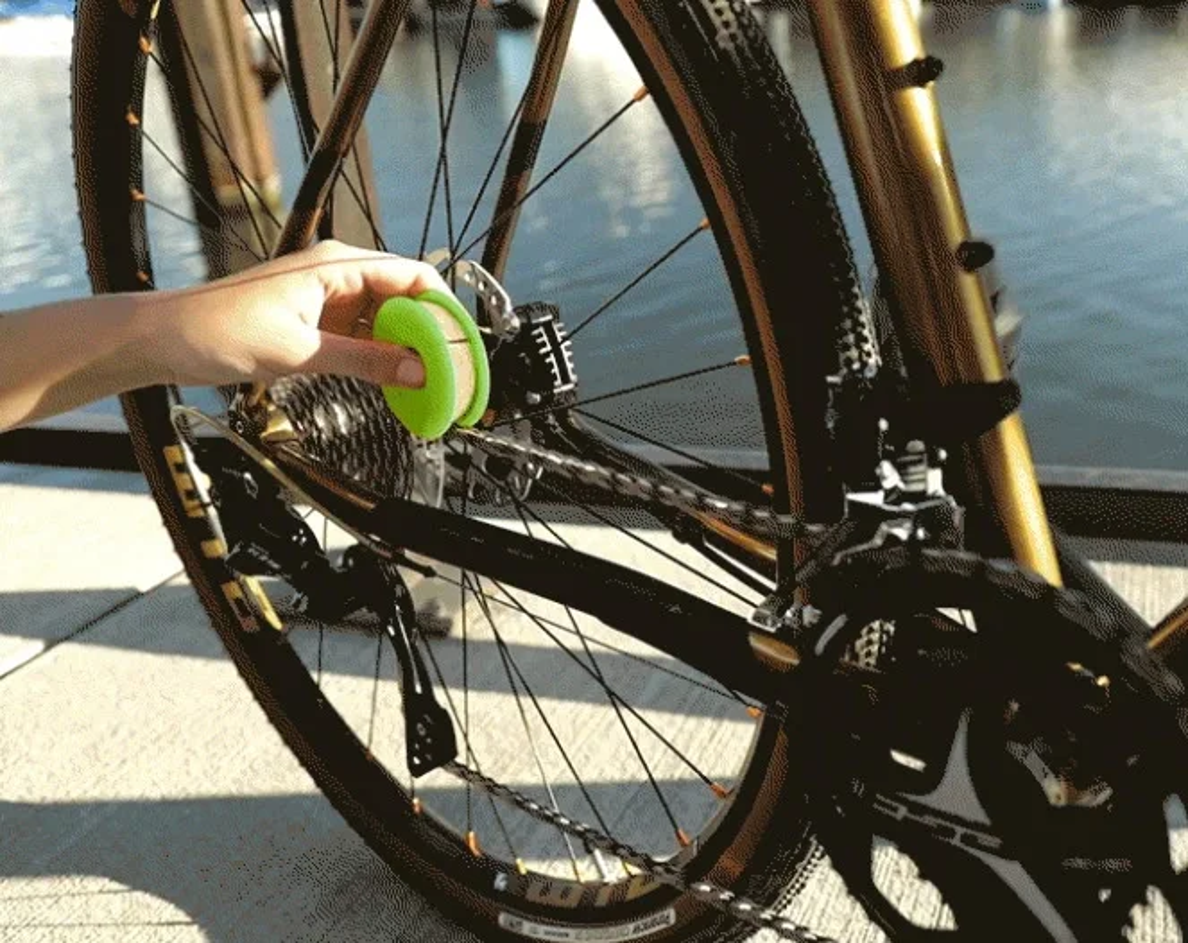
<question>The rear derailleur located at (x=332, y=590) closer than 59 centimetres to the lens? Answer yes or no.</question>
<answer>No.</answer>
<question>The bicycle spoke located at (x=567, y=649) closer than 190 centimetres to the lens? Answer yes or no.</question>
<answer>Yes.</answer>
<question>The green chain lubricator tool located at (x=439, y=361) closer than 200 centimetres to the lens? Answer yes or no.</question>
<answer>Yes.</answer>
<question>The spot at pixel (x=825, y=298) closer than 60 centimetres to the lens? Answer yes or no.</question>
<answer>No.</answer>
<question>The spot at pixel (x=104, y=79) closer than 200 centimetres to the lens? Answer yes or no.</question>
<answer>Yes.</answer>
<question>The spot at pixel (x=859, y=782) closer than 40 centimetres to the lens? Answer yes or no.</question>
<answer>No.</answer>
